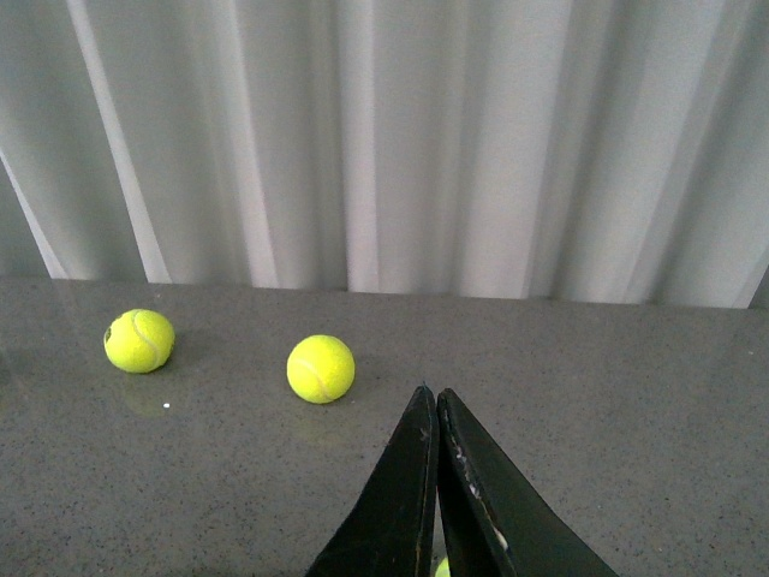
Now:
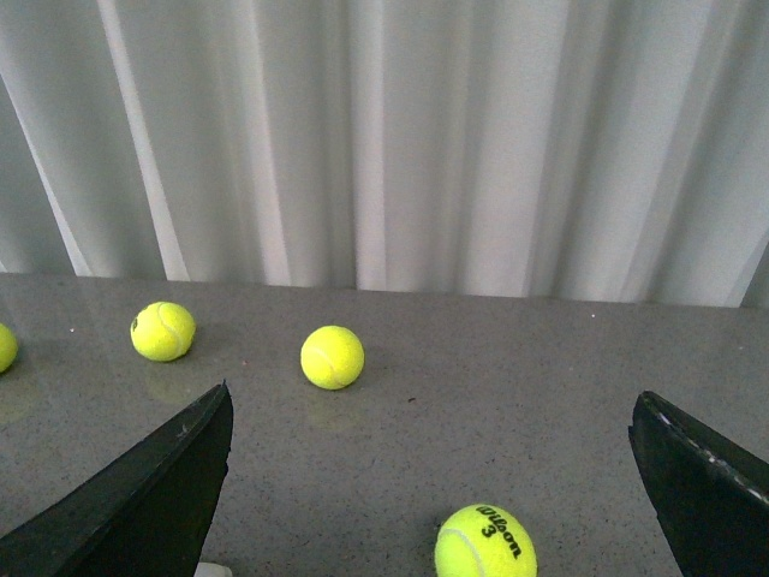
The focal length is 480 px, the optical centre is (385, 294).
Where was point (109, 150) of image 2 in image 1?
[83, 146]
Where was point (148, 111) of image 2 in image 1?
[121, 103]
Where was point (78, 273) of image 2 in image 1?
[53, 275]
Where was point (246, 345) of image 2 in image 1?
[230, 354]
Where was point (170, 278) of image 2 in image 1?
[150, 280]
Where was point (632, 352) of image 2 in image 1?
[638, 359]
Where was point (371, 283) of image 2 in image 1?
[363, 284]
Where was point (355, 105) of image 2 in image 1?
[344, 97]
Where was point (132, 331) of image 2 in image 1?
[106, 341]
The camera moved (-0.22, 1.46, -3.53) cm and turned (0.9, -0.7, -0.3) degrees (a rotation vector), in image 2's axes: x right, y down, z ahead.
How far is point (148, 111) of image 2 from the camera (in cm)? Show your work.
Match in image 1: (121, 103)
Lens distortion: small
With the camera's turn undone = (121, 103) rotated by (-0.9, 0.7, 0.3) degrees = (131, 112)
Parallax in x = 131 − 148 = -17 px
Pixels from centre = 131 − 385 = -254 px
Depth = (focal length × move right − pixels from centre × move ahead) / parallax = (480 × (-0.22) − (-254) × (-3.53)) / (-17) = (-105.6 − 896.62) / (-17) = -1002.22 / (-17) = 59.0 cm
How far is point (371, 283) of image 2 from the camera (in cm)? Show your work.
Match in image 1: (363, 284)
Lens distortion: small
With the camera's turn undone = (363, 284) rotated by (-0.9, 0.7, 0.3) degrees = (369, 291)
Parallax in y = 291 − 283 = 8 px, too small to triangulate
Estimated depth ≈ 72.3 cm
